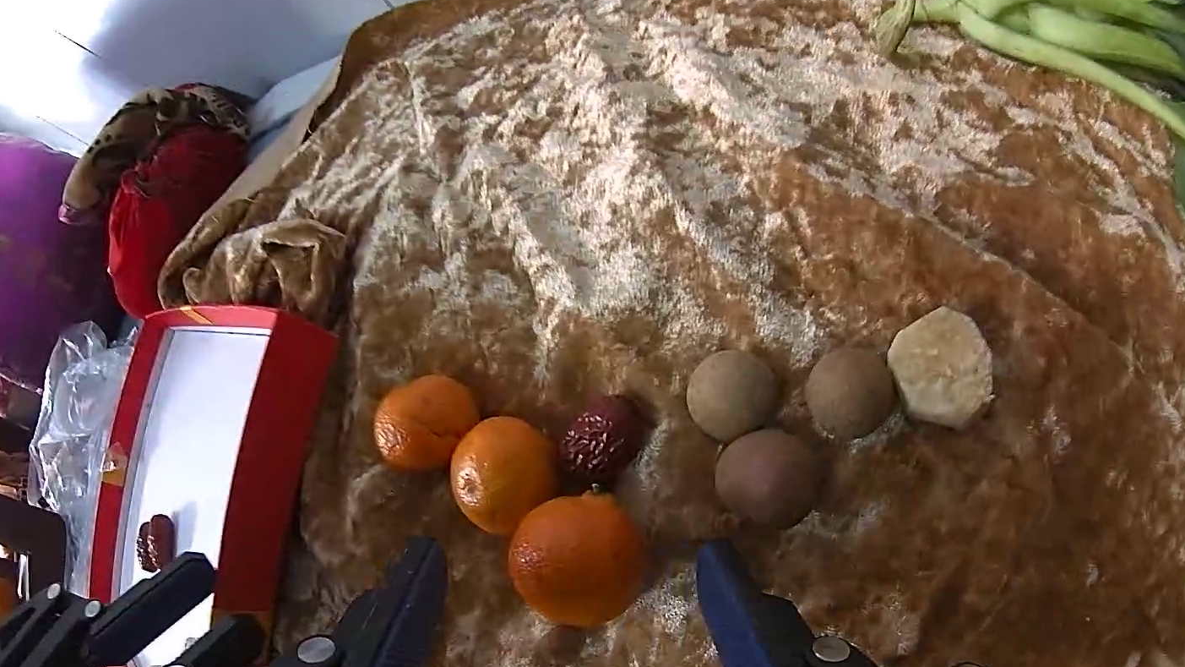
Horizontal direction for moving the pale cut chunk at (x=940, y=378) to the red date at (x=600, y=437)? (left/right)
A) right
B) left

B

Which way, up or down in the image, would the brown velvet cloth at (x=638, y=171) have to slide to end up at the red date at (x=600, y=437)?
A) up
B) down

B

In image coordinates, must the pale cut chunk at (x=940, y=378) move up or down to reach the brown velvet cloth at (x=638, y=171)?
A) down
B) up

B

